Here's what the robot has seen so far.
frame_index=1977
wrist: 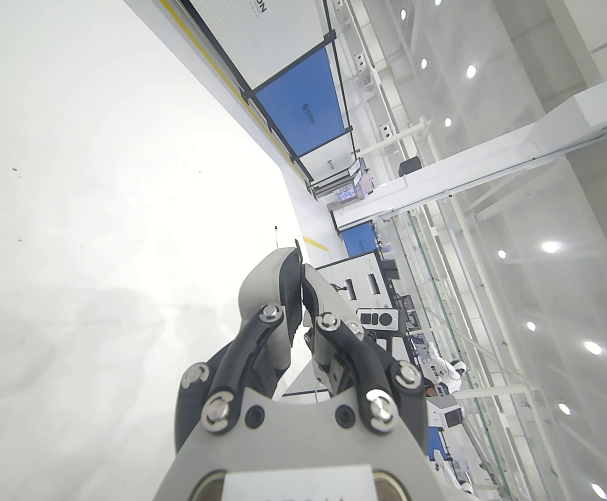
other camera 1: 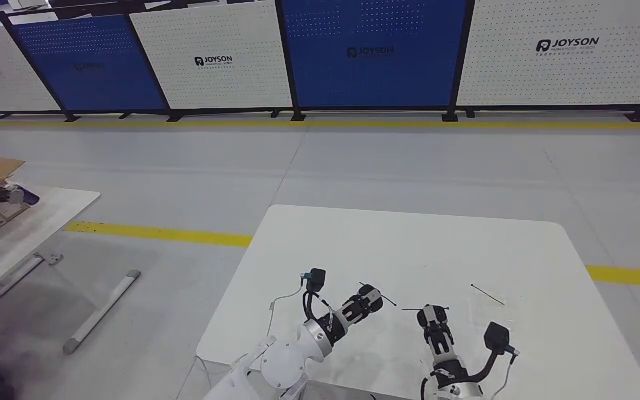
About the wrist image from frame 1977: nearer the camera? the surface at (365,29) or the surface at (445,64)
the surface at (445,64)

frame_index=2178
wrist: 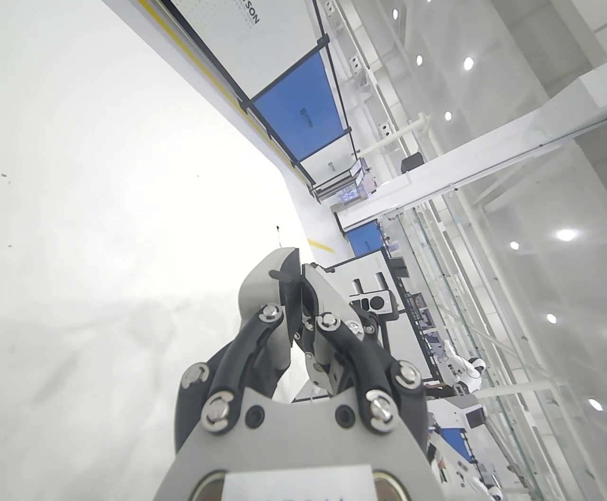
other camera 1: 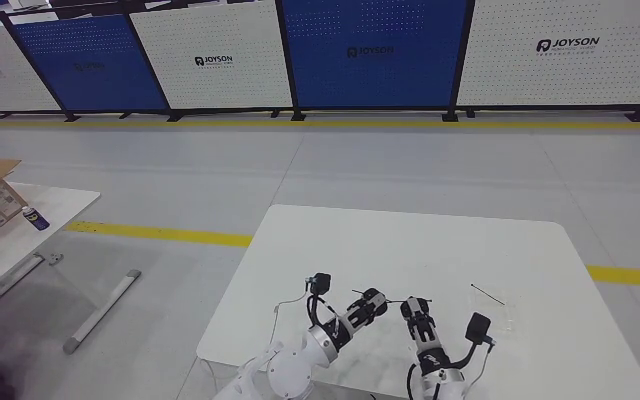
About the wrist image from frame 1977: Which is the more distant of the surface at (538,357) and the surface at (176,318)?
the surface at (538,357)

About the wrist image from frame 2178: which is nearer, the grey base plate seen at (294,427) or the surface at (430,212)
the grey base plate seen at (294,427)

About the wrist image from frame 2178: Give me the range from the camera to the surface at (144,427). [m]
0.15 m

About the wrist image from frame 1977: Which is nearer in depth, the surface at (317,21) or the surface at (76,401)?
the surface at (76,401)

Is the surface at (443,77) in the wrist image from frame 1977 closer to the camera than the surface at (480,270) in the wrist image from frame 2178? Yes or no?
yes

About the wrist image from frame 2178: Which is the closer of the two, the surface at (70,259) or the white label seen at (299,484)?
the white label seen at (299,484)

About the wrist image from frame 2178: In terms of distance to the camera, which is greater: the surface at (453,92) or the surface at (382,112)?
the surface at (382,112)

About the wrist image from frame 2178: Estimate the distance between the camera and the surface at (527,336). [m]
3.45 m

